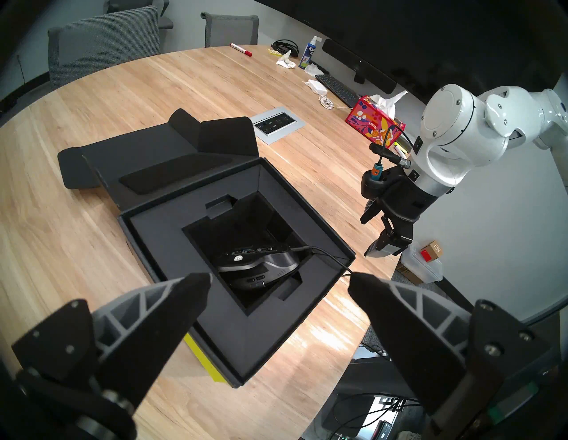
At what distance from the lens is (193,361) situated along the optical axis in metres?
0.287

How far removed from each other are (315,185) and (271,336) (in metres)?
0.458

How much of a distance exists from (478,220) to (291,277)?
160.8 centimetres

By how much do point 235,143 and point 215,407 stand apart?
0.414 metres

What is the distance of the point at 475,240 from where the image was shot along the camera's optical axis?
132.1cm

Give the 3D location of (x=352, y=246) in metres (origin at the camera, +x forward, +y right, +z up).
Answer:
(0.530, 0.174, -0.070)

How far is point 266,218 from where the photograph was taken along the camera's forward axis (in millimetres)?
322

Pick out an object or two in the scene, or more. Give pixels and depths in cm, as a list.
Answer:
- black mouse [261,266]: 26.1 cm

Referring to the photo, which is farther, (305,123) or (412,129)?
(412,129)

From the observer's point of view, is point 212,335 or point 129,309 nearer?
point 129,309

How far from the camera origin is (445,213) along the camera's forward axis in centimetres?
135.5

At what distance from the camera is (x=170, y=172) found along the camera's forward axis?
13.13 inches

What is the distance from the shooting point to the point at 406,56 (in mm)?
893

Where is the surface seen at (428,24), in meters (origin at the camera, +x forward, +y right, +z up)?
(0.745, 0.664, 0.884)

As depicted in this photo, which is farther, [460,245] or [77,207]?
[460,245]

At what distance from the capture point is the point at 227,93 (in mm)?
708

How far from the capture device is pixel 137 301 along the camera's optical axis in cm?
7.0

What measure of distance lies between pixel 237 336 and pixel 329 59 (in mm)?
1535
